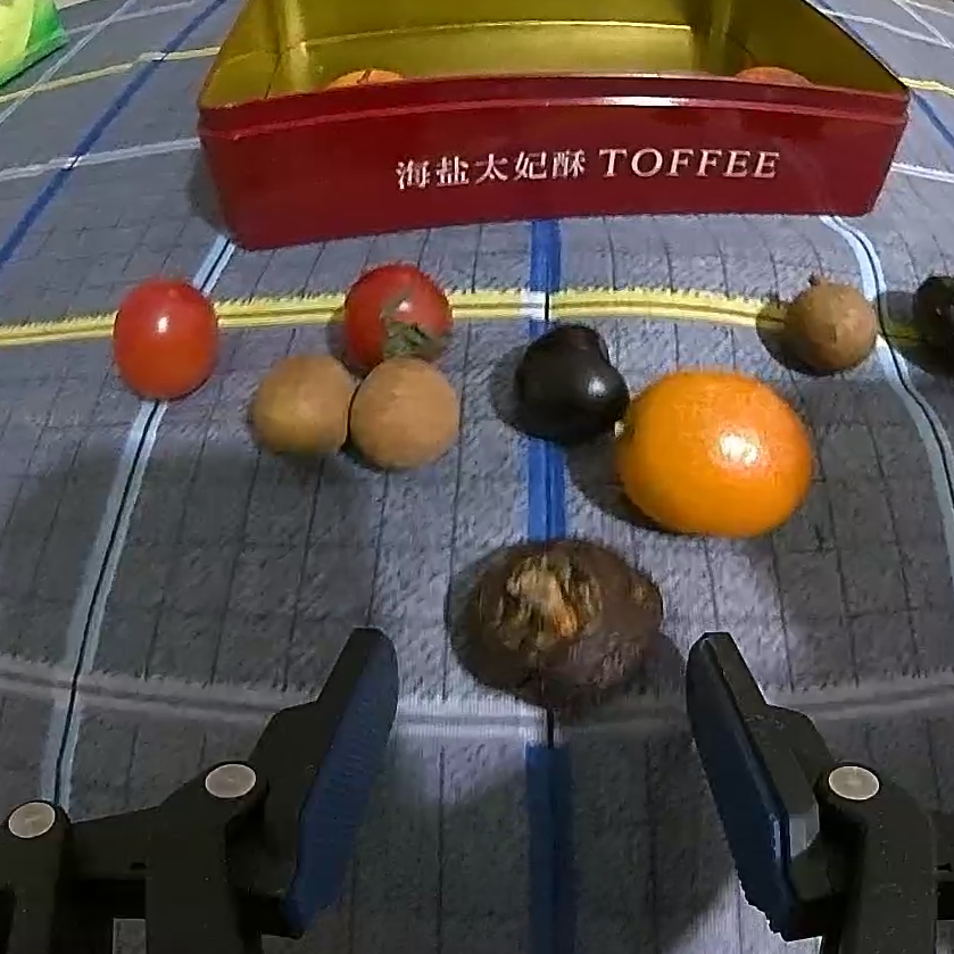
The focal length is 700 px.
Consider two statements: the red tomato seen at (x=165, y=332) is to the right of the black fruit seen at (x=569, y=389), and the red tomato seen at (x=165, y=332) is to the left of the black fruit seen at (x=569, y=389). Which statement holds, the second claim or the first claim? the second claim
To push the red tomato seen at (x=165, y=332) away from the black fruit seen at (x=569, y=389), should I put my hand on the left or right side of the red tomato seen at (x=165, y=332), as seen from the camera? right
